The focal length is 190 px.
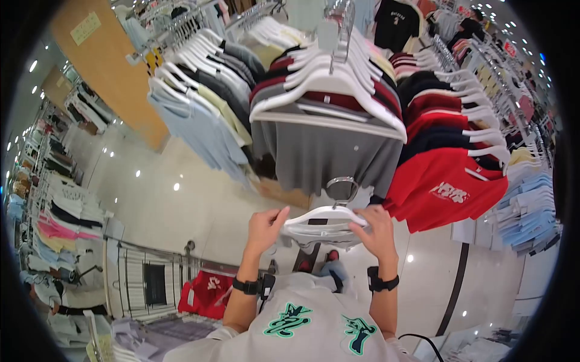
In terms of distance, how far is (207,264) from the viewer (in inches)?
37.25

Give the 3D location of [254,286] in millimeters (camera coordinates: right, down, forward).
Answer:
(-73, 258, 382)

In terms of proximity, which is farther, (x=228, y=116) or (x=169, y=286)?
(x=169, y=286)

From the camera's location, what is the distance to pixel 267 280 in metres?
0.41

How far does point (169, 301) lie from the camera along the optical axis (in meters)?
0.78

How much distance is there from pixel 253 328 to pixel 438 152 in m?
0.54

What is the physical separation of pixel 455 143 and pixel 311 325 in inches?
19.77

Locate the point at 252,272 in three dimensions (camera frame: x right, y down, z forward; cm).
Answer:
(-7.5, 21.7, 38.4)

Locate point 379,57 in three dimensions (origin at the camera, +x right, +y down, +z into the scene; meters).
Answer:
(0.427, -0.543, 0.627)

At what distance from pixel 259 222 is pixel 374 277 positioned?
32.6cm

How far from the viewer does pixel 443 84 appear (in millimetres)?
373

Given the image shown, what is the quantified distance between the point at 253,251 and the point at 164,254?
80.2 centimetres

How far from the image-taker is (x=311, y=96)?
40.7 cm

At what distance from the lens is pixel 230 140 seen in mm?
523

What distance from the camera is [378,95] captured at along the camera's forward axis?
0.35 meters

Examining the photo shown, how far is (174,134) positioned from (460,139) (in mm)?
987

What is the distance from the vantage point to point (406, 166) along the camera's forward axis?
0.43m

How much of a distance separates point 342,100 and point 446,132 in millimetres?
287

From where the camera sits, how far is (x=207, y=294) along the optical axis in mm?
846
